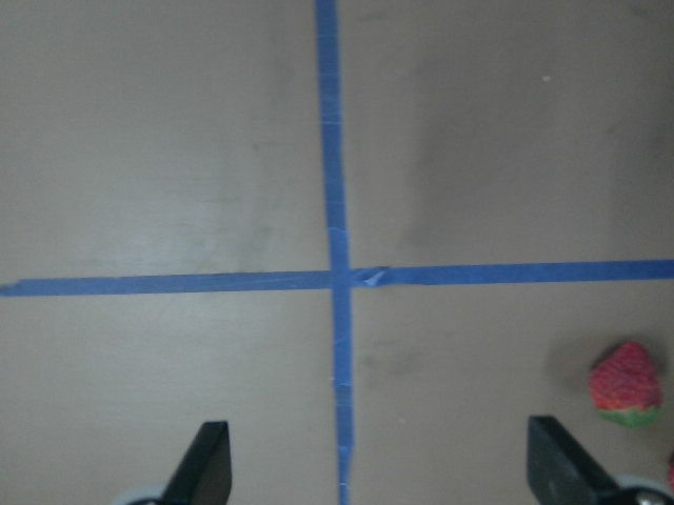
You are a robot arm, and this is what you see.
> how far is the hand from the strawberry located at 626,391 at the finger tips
14.9 centimeters.
